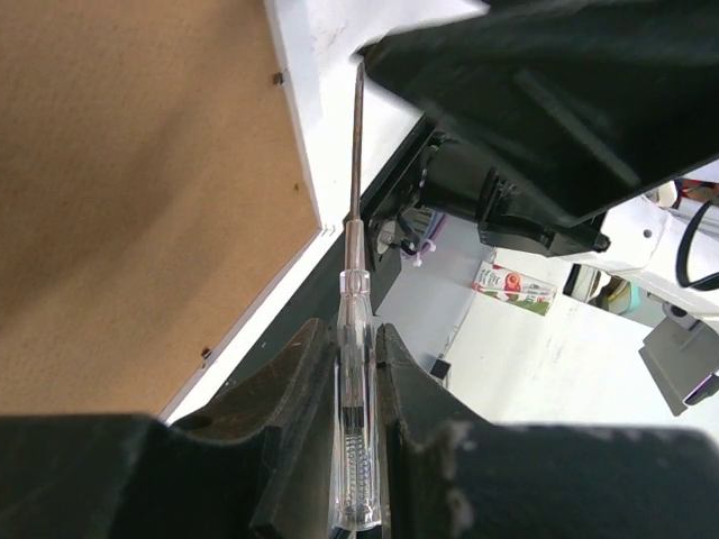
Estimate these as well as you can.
**Question:** Could you estimate how far the spot at [533, 357] is from the camera (cm)?
**Answer:** Roughly 234.7 cm from the viewpoint.

**Question:** What's the depth to the spot at [483, 364] (cm)?
**Answer:** 235.9 cm from the camera.

**Question:** What is the direct line distance between the spot at [683, 254] and the spot at [180, 317] (cm)?
**Answer:** approx 34.8 cm

